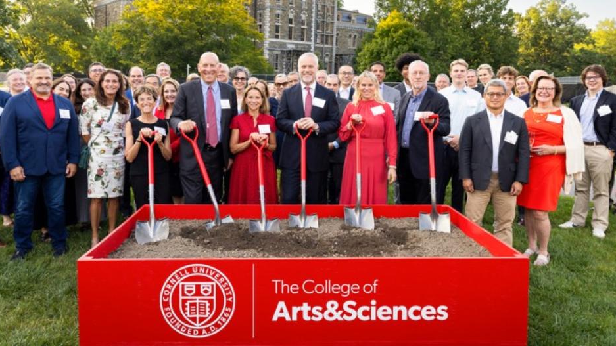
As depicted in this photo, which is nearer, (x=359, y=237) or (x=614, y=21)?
(x=359, y=237)

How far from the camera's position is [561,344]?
3.09m

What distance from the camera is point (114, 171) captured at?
442 centimetres

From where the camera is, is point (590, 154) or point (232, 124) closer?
point (232, 124)

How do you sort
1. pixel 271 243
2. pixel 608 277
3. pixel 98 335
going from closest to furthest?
pixel 98 335, pixel 271 243, pixel 608 277

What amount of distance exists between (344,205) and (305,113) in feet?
3.75

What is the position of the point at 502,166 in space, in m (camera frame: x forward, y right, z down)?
(4.01, 1.64, -0.06)

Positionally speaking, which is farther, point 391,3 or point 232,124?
point 391,3

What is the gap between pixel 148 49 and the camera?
32644 millimetres

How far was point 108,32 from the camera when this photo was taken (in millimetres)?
36788

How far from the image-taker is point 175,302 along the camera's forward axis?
2680mm

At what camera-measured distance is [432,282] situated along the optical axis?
2.71 metres

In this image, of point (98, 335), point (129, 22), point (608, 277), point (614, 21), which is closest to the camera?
point (98, 335)

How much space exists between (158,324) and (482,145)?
2920 millimetres

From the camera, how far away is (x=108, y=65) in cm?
3607

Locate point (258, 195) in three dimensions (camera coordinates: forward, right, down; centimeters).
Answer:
(476, -51, 22)

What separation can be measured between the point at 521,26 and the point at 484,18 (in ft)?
46.7

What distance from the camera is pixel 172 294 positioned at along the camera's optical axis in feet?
8.74

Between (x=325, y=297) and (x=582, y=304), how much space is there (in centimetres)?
218

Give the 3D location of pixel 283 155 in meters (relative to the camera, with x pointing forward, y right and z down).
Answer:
(4.76, -0.25, -0.19)

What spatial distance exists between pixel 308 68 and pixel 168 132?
1519 millimetres

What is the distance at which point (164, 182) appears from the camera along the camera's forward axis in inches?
186

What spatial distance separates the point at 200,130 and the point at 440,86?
3.71 metres
